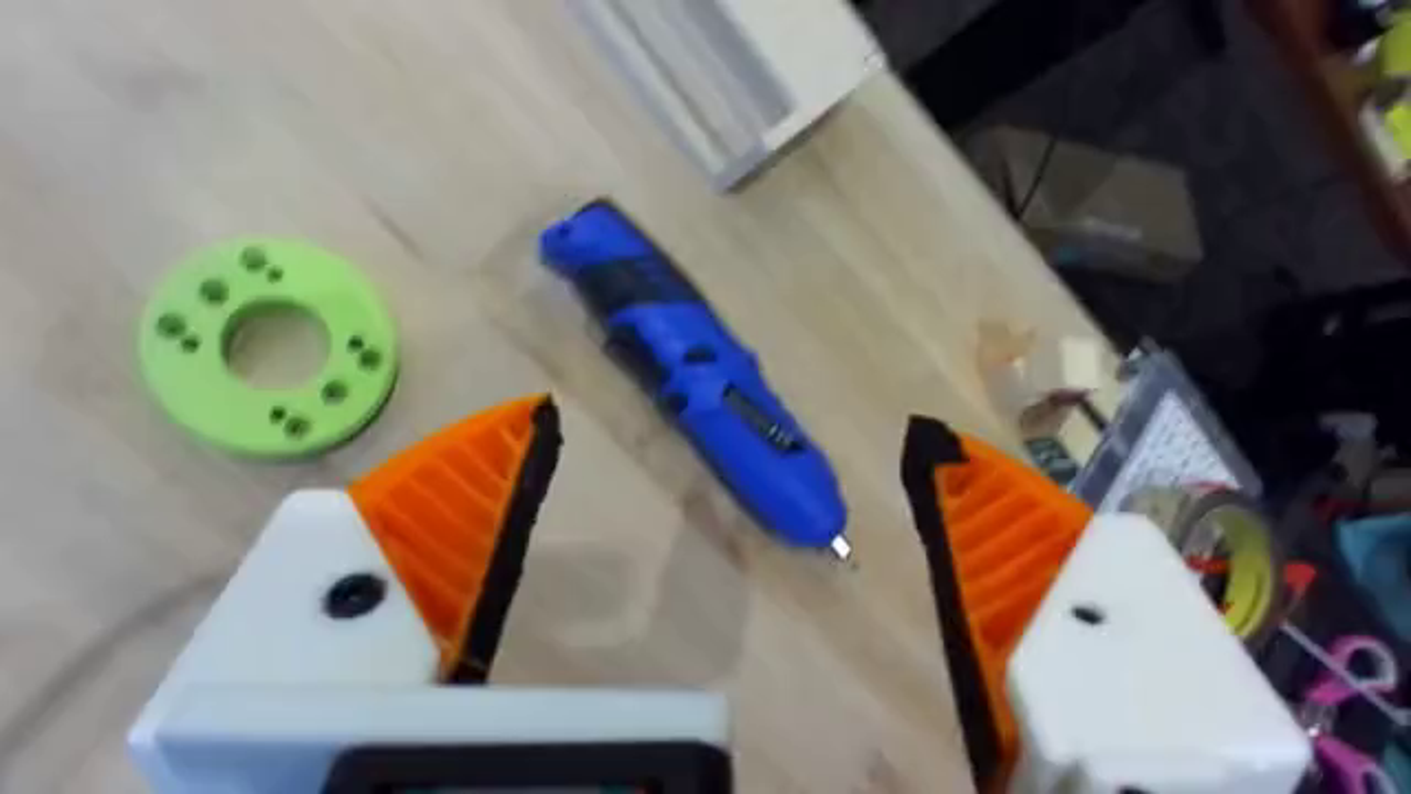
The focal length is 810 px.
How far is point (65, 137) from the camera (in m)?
0.31
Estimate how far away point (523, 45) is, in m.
0.41
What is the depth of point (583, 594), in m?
0.37
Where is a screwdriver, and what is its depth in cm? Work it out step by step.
Pixel: (695, 380)
Opposite edges: (669, 415), (747, 347)
Apparent span = sqrt((747 - 669)^2 + (415 - 347)^2) = 103 px
True span: about 5.0 cm
Distance = focal length * true span / apparent span = 810 * 5.0 / 103 = 39.3 cm
